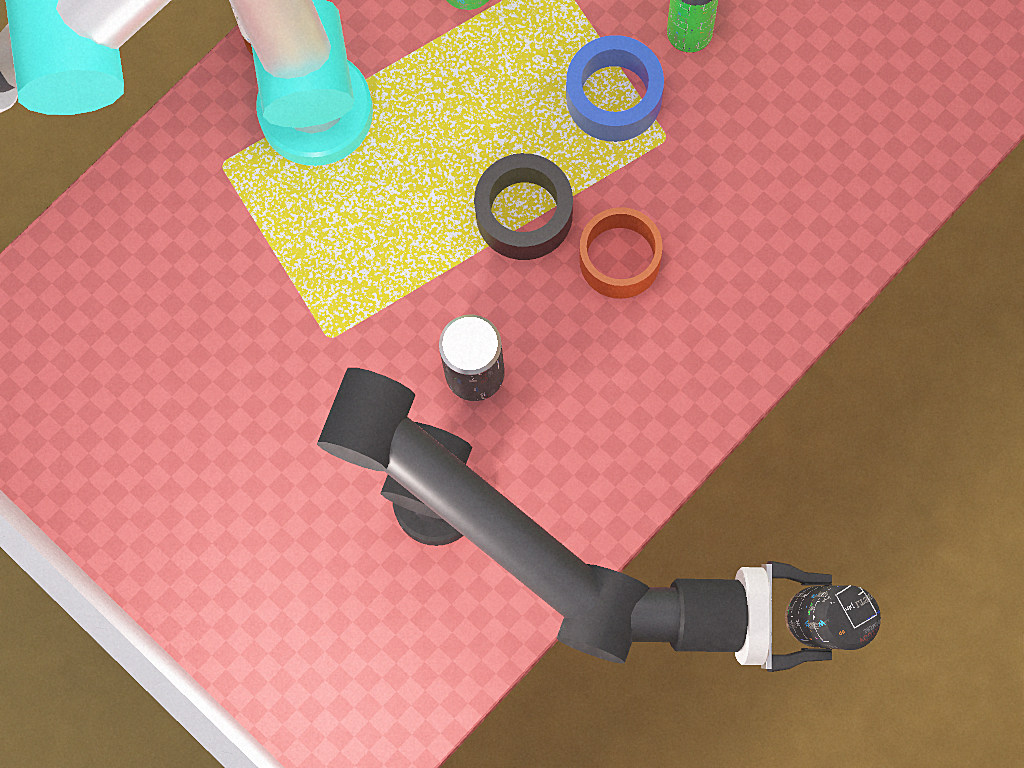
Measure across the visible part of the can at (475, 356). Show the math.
Real size ~ 6.4 cm
Edges: (442, 362), (502, 352)
Size in the image = sqrt((502 - 442)**2 + (362 - 352)**2) = 61 px
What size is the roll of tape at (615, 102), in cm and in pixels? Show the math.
Real size ~ 12.0 cm
Edges: (615, 35), (615, 141)
Size in the image = 141 - 35 = 106 px
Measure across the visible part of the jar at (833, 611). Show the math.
Real size ~ 5.9 cm
Edges: (833, 586), (833, 648)
Size in the image = 648 - 586 = 62 px
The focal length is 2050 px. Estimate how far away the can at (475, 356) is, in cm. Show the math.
Depth = focal length * real size / size in the image = 2050 * 6.4 / 61 = 215.1 cm
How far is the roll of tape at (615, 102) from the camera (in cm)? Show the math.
Depth = focal length * real size / size in the image = 2050 * 12.0 / 106 = 232.1 cm
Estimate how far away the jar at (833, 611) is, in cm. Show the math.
Depth = focal length * real size / size in the image = 2050 * 5.9 / 62 = 195.1 cm
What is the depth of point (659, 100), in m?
2.309
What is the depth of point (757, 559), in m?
2.894
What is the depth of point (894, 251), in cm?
230.4
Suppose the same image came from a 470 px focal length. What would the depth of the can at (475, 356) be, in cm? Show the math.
Depth = focal length * real size / size in the image = 470 * 6.4 / 61 = 49.3 cm
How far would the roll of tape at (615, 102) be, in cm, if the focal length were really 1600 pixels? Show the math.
Depth = focal length * real size / size in the image = 1600 * 12.0 / 106 = 181.1 cm
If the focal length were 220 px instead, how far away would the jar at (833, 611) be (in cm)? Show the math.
Depth = focal length * real size / size in the image = 220 * 5.9 / 62 = 20.9 cm
